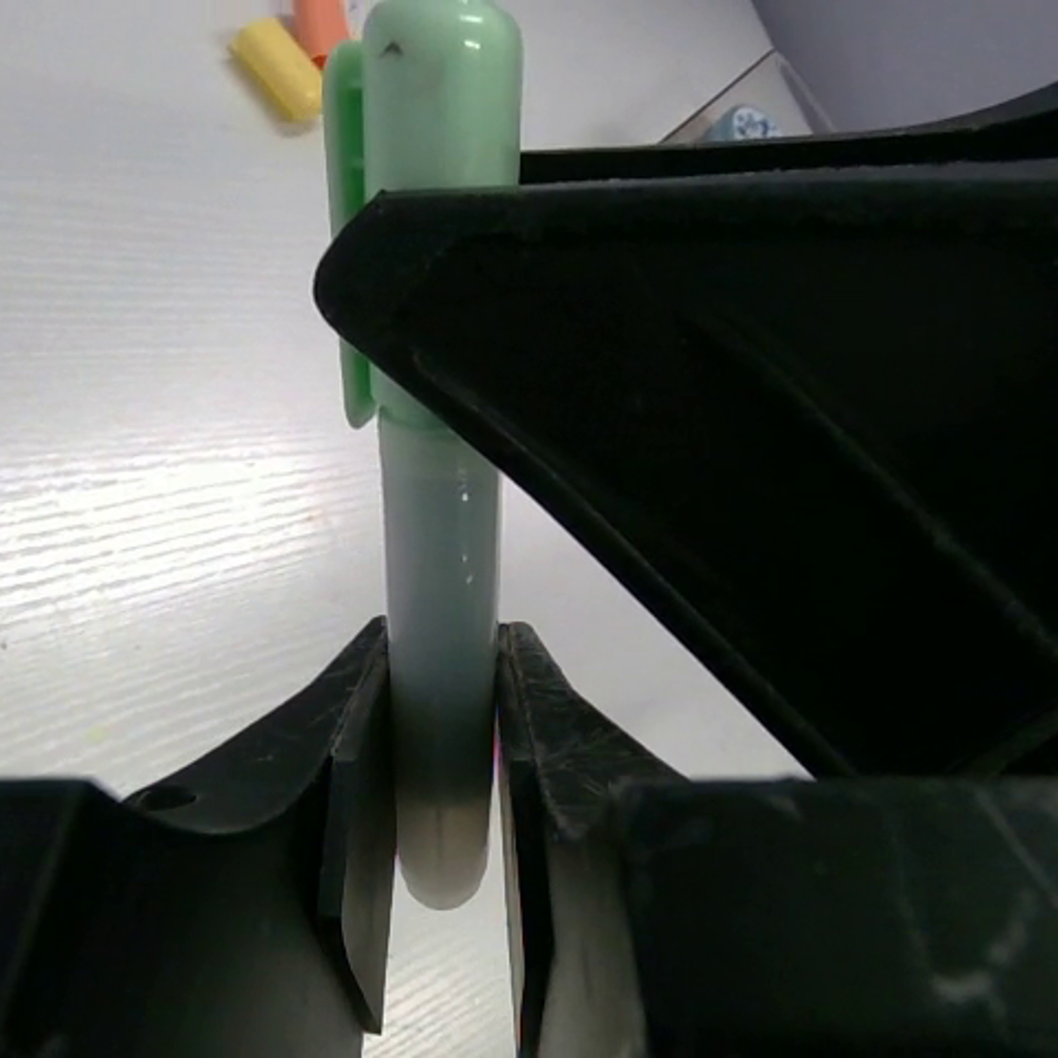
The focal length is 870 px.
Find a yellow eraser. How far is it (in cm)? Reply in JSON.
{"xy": [265, 45], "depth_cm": 34.2}
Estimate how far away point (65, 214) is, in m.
0.282
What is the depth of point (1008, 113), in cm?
9.9
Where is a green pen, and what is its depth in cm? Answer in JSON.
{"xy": [422, 98], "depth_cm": 8.1}
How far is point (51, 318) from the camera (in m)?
0.267
